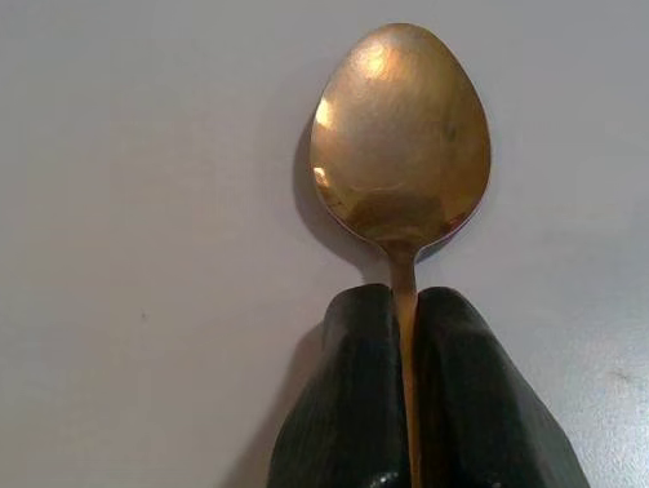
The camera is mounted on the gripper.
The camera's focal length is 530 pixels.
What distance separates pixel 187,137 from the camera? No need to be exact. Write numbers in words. one hundred forty-two millimetres
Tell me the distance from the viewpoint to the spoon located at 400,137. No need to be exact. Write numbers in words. one hundred sixteen millimetres
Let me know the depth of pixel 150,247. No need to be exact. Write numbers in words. one hundred twenty-seven millimetres
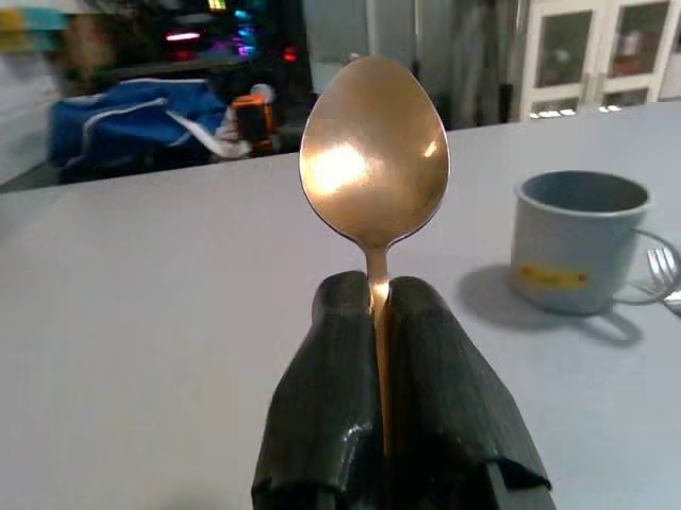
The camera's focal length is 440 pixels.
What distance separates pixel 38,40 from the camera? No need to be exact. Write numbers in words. eight hundred forty-seven millimetres
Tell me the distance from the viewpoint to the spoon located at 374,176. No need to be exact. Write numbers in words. one hundred twenty-one millimetres
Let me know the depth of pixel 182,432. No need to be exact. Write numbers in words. two hundred forty-three millimetres
